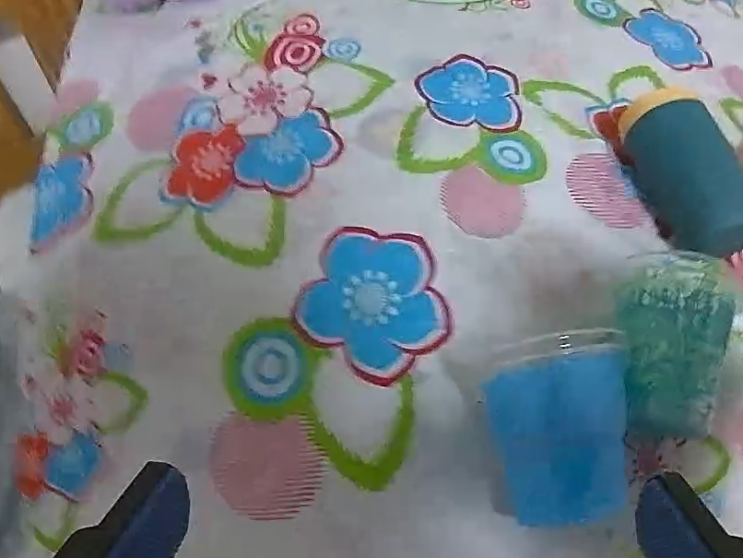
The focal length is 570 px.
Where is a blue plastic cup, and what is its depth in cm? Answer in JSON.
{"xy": [553, 391], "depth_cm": 23.0}
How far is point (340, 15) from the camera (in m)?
0.427
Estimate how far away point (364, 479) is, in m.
0.270
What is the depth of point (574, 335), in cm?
30.0
